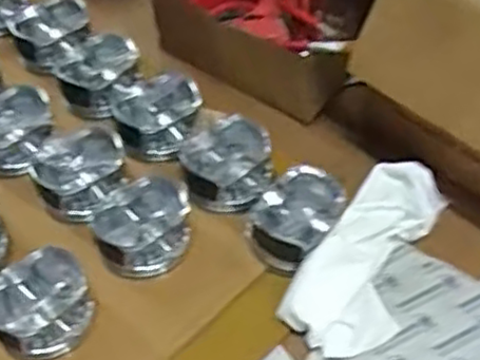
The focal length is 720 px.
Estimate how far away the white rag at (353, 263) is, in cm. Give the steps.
Edge pixels: (434, 180), (308, 347)
Actual span ≈ 17.3 cm
Apparent span = √((434 - 308)² + (347 - 180)²) = 209 px
Depth = focal length · actual span / apparent span = 720 · 17.3 / 209 = 59.6 cm
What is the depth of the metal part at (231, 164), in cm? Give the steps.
Edge pixels: (228, 114), (228, 213)
Actual span ≈ 9.0 cm
Apparent span = 213 - 114 = 99 px
Depth = focal length · actual span / apparent span = 720 · 9.0 / 99 = 65.5 cm
